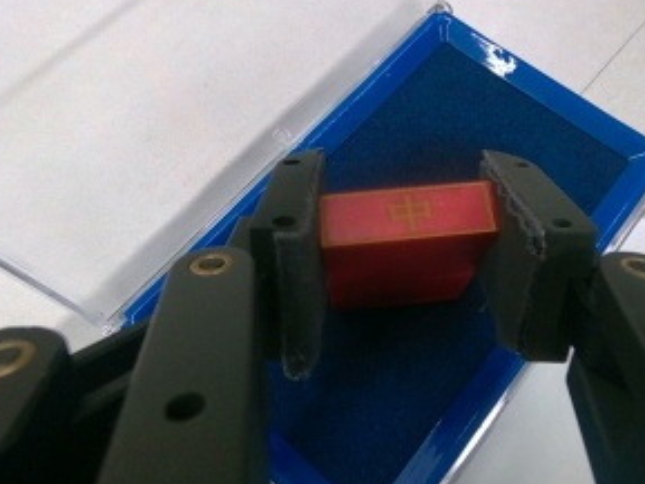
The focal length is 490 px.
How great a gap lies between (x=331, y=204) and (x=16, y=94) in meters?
0.133

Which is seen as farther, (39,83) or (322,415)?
(39,83)

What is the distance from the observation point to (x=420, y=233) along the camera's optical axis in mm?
94

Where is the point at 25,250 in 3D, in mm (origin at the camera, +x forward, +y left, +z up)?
(151, 87, -3)

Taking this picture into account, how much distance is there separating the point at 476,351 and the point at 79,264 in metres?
0.114

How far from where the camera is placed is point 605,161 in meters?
0.128

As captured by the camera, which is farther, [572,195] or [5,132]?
[5,132]

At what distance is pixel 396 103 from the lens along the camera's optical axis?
0.463 ft

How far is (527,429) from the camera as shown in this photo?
11.8 centimetres

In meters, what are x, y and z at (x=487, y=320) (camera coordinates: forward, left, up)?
(0.117, -0.041, -0.019)

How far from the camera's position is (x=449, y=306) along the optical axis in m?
0.119

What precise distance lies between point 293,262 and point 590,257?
50 mm

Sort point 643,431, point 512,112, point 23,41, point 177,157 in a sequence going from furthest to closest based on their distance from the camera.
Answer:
point 23,41 > point 177,157 > point 512,112 > point 643,431

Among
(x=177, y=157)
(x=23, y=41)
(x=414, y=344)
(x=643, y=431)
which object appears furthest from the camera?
(x=23, y=41)

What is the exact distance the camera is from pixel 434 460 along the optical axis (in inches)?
4.20

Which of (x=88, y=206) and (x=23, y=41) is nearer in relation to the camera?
(x=88, y=206)

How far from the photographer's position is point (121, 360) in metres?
0.077

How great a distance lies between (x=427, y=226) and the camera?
95mm

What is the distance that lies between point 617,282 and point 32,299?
0.148 metres

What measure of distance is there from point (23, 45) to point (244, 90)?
0.266 ft

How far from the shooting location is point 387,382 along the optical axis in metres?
0.114

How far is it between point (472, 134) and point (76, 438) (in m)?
0.117

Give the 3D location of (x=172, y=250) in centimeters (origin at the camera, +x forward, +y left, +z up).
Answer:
(14.7, 4.3, -0.3)
